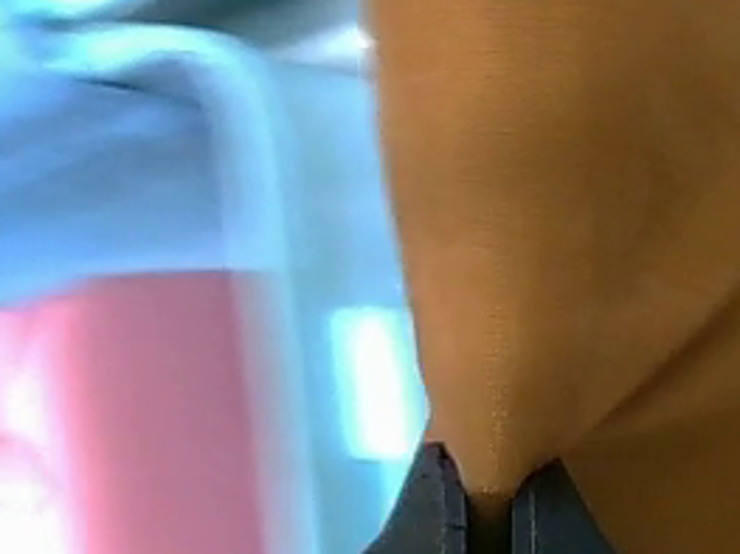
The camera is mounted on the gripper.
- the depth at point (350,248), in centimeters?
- Looks like 32.1 cm.
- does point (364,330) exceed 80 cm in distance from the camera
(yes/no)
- no
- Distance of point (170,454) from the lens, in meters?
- The camera is 0.336 m from point (170,454).
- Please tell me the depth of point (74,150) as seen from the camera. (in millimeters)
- I'd estimate 432 mm.
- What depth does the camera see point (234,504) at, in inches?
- 13.6 in, roughly.
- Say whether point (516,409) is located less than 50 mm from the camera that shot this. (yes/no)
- no
